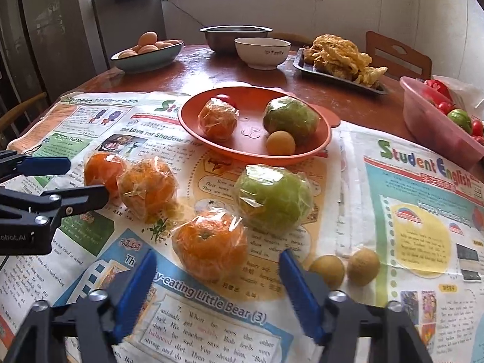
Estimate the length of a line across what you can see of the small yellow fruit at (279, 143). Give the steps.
Physical size ~ 2.6 cm
Endpoints: (265, 143), (295, 143)
Size in pixels = 295 - 265 = 30 px
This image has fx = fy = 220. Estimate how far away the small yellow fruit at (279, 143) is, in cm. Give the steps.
Depth = focal length * physical size / size in pixels = 220 * 2.6 / 30 = 19.1 cm
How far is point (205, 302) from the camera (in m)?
0.12
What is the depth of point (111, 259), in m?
0.14
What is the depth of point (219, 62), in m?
0.42
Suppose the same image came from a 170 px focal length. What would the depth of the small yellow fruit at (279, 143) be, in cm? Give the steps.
Depth = focal length * physical size / size in pixels = 170 * 2.6 / 30 = 14.7 cm
